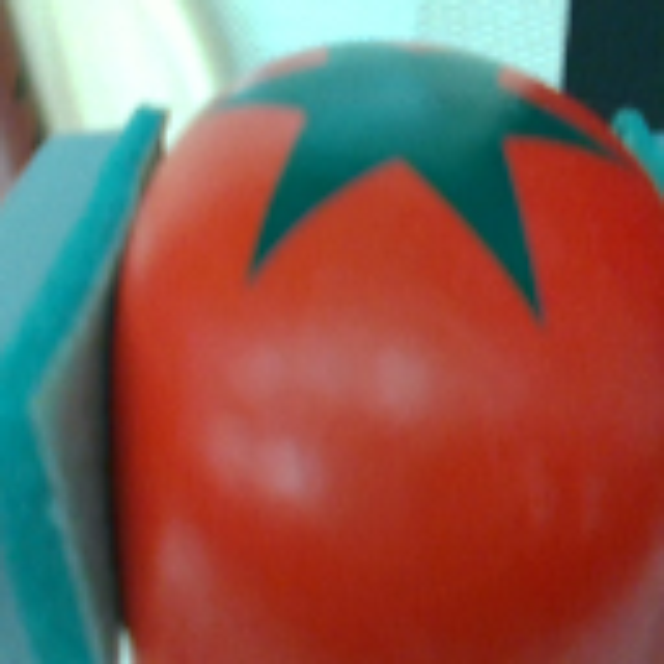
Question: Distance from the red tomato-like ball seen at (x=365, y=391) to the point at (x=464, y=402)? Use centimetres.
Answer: about 0.8 cm

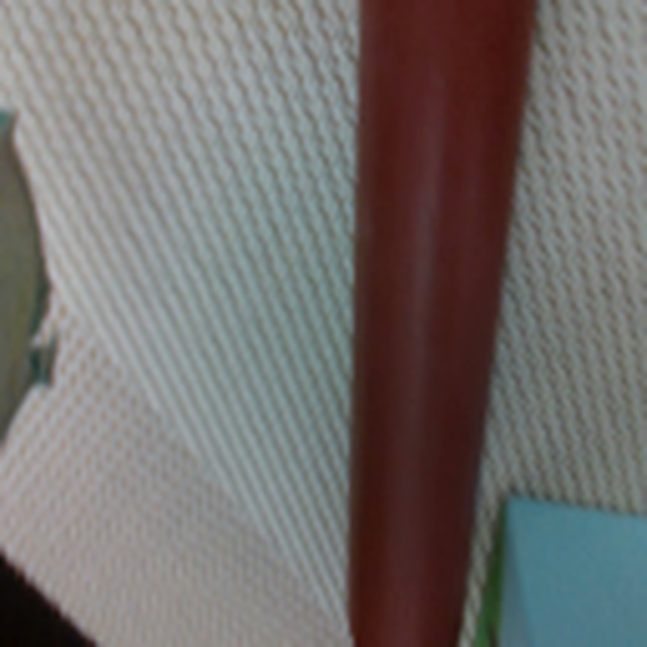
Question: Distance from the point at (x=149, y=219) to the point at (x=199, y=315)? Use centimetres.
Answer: about 1.4 cm

